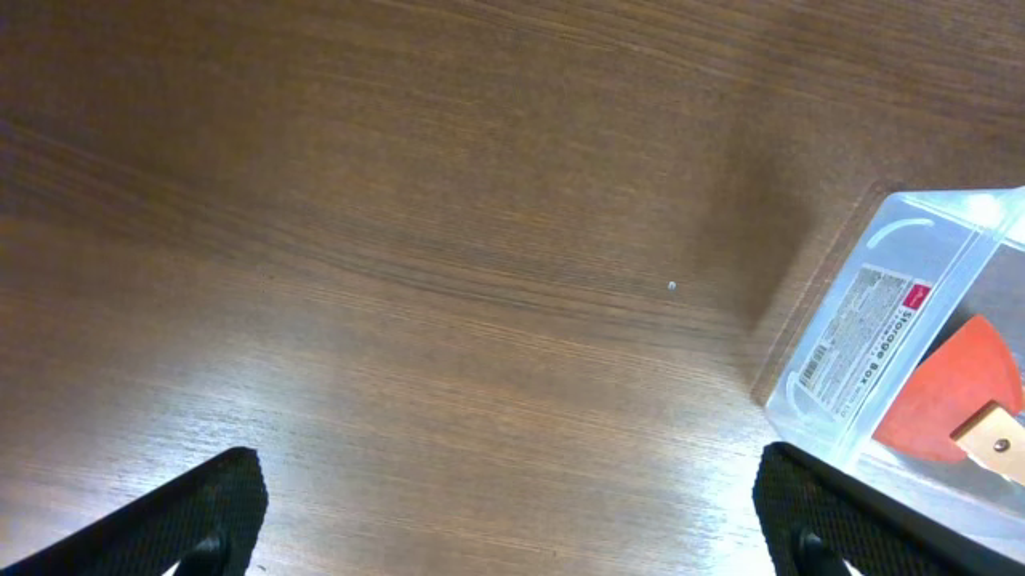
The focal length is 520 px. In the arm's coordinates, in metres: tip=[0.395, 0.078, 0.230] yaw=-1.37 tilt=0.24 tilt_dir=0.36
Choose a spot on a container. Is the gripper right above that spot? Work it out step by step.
Container: pixel (923, 266)
Where the gripper would land: (527, 260)
Gap right in the picture ≈ 0.196 m
Gap up in the picture ≈ 0.012 m
Picture right, in the arm's axes = (cos(yaw), sin(yaw)) = (cos(-1.37), sin(-1.37)) = (0.199, -0.980)
Picture up, in the arm's axes = (-sin(yaw), cos(yaw)) = (0.980, 0.199)
Move = gap right * picture right + gap up * picture up = 0.196 * (0.199, -0.980) + 0.012 * (0.980, 0.199) = (0.051, -0.190) m
Target = tip + move = (0.395, 0.078) + (0.051, -0.190) = (0.446, -0.112) m
Distance to move = sqrt(0.051^2 + (-0.190)^2) = 0.197 m
Lined up (within 0.02 m)? 0.197 >= 0.02, so no
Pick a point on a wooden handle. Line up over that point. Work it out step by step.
Wooden handle: pixel (990, 434)
Where the gripper would land: (527, 260)
Gap right in the picture ≈ 0.294 m
Gap up in the picture ≈ -0.102 m
Picture right, in the arm's axes = (cos(yaw), sin(yaw)) = (cos(-1.37), sin(-1.37)) = (0.199, -0.980)
Picture up, in the arm's axes = (-sin(yaw), cos(yaw)) = (0.980, 0.199)
Move = gap right * picture right + gap up * picture up = 0.294 * (0.199, -0.980) + (-0.102) * (0.980, 0.199) = (-0.041, -0.308) m
Target = tip + move = (0.395, 0.078) + (-0.041, -0.308) = (0.354, -0.230) m
Distance to move = sqrt((-0.041)^2 + (-0.308)^2) = 0.311 m
Lined up before moving (within 0.02 m)? 0.311 >= 0.02, so no
